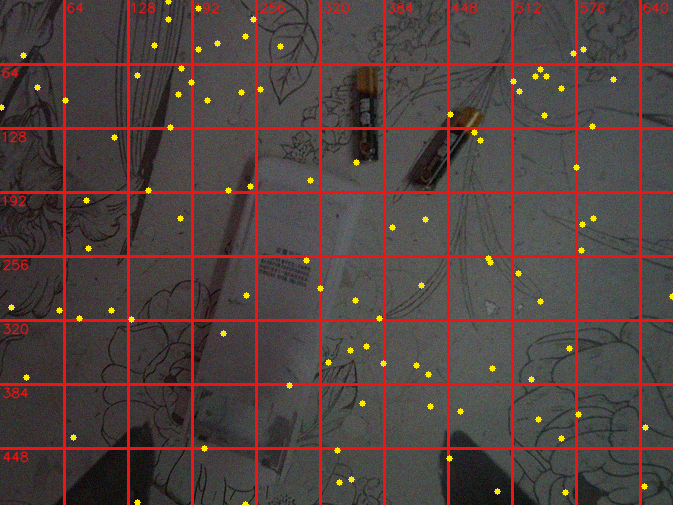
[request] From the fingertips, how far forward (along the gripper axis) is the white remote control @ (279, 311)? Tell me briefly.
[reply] Estimated 8.5 centimetres.
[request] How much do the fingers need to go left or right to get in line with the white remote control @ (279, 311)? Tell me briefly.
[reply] Around 0.6 centimetres left.
